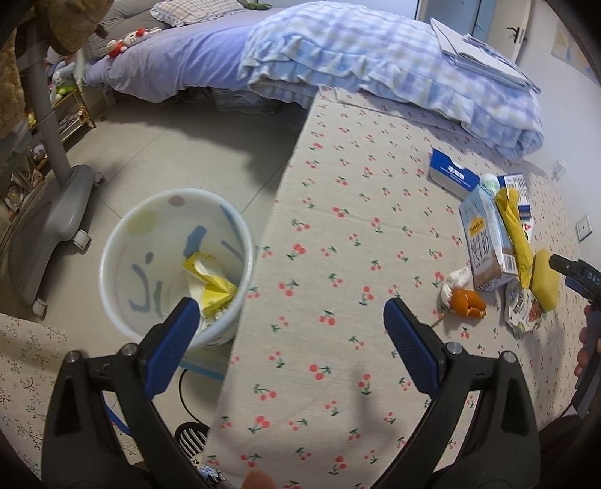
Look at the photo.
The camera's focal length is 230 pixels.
Q: Is the gap between the camera and the surface at x=369, y=163 smaller than 50 centimeters? Answer in JSON.
A: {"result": true}
Q: Which has the larger depth value, the surface at x=337, y=354 or the surface at x=470, y=108? Answer in JSON.
A: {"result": "surface at x=470, y=108"}
Q: Looking at this photo, is the surface at x=310, y=326 or the surface at x=107, y=342 farther from where the picture was taken? Answer in JSON.
A: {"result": "surface at x=107, y=342"}
Q: How far from the camera would you say the surface at x=215, y=132 is? Give it in cm. Answer in JSON.
A: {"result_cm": 79.6}
Q: At what distance from the camera does the surface at x=189, y=271 appear? Give it in cm. Answer in JSON.
A: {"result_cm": 35.9}
Q: If you measured straight from the surface at x=369, y=163 to the surface at x=189, y=271 with a ruler, what would you get? Give it in cm. Answer in JSON.
A: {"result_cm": 32.3}
